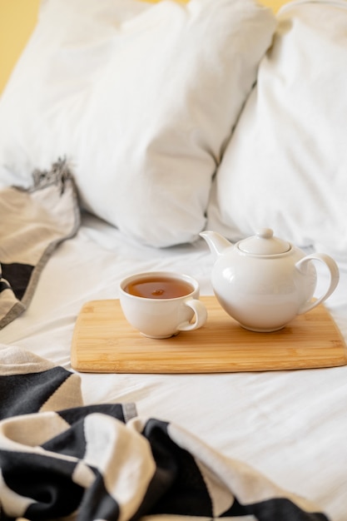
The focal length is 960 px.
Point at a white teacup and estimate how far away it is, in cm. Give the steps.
Location: (162, 303)
Opposite edges: (120, 295), (206, 312)
Apparent span = √((206 - 120)² + (312 - 295)²) = 88 px
Actual span ≈ 12.2 cm
Depth = focal length · actual span / apparent span = 960 · 12.2 / 88 = 133.1 cm
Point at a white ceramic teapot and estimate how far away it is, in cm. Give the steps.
Location: (266, 280)
Opposite edges: (213, 268), (329, 293)
Apparent span = √((329 - 213)² + (293 - 268)²) = 119 px
Actual span ≈ 16.6 cm
Depth = focal length · actual span / apparent span = 960 · 16.6 / 119 = 133.9 cm
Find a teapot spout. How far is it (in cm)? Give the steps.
Location: (215, 242)
Opposite edges: (201, 231), (224, 250)
Apparent span = √((224 - 201)² + (250 - 231)²) = 30 px
Actual span ≈ 4.2 cm
Depth = focal length · actual span / apparent span = 960 · 4.2 / 30 = 134.4 cm
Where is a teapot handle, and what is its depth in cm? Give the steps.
Location: (332, 280)
Opposite edges: (312, 309), (324, 253)
Apparent span = √((324 - 312)² + (309 - 253)²) = 57 px
Actual span ≈ 7.8 cm
Depth = focal length · actual span / apparent span = 960 · 7.8 / 57 = 131.4 cm
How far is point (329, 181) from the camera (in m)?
1.583
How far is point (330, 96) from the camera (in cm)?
160.3
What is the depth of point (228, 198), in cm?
174.4
